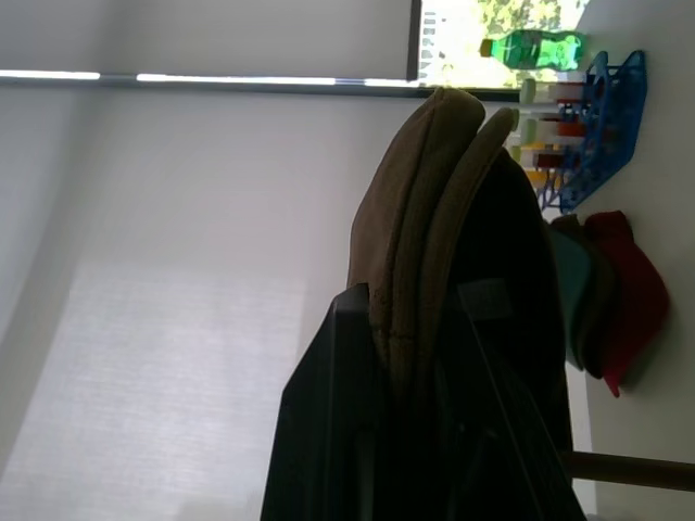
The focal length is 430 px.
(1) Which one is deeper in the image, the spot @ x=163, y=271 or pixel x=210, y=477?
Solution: the spot @ x=163, y=271
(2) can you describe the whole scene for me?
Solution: a dark gripper is holding something brown and soft-looking in front of a big pale surface, and the view is turned sideways. off to one side there's a green bottle, a blue rack with tubes in it, and a few soft items in red, brown and teal. bright daylight and some greenery show through a window behind the bottle.
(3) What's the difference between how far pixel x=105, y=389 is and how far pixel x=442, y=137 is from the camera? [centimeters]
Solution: 72.6 cm
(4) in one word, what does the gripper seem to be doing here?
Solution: grasping
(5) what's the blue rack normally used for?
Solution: holding tubes upright
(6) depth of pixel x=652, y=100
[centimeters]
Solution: 49.6 cm
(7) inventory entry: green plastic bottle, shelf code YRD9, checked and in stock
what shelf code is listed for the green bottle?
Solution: the shelf code listed for the green bottle is YRD9.
